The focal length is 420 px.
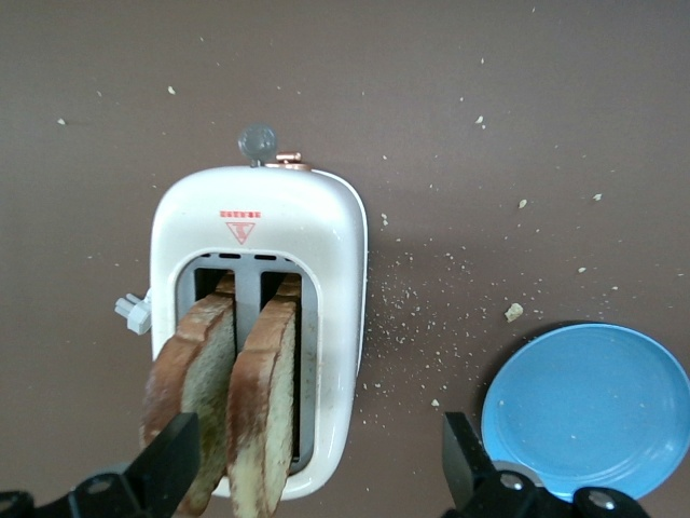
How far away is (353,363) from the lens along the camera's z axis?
27.4 cm

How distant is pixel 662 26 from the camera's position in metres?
0.36

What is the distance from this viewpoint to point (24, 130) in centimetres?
40.5

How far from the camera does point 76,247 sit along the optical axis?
1.388 ft

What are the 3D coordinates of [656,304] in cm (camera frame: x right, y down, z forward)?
(29.6, 3.9, 39.8)

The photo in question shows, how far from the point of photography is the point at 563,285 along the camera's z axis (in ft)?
1.31

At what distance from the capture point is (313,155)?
1.291 ft

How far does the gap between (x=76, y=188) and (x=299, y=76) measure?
0.25 meters

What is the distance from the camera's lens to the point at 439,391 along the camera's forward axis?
427 millimetres

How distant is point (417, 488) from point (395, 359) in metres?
0.15

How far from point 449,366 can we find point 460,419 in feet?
0.96

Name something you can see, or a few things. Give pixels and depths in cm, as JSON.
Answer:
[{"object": "toaster", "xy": [248, 283], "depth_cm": 25.6}]

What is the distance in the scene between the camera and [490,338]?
1.358 feet

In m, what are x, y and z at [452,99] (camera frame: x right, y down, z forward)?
(0.094, -0.149, 0.377)

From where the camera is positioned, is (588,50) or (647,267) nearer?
(588,50)

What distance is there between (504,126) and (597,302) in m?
0.19

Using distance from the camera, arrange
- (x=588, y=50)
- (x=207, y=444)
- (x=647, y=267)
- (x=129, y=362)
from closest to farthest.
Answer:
1. (x=207, y=444)
2. (x=588, y=50)
3. (x=647, y=267)
4. (x=129, y=362)

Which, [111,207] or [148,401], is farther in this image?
[111,207]
